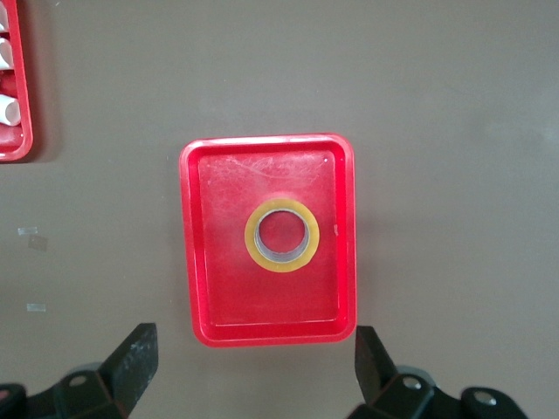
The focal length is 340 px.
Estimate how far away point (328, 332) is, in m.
0.554
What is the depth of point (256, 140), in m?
0.518
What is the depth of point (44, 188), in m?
0.546
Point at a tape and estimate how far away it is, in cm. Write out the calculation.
Position in the image: (282, 262)
Edges: (244, 235), (319, 235)
Apparent size = 319 - 244 = 75 px
Actual size ≈ 11.1 cm
Depth = focal length * actual size / apparent size = 340 * 11.1 / 75 = 50.3 cm
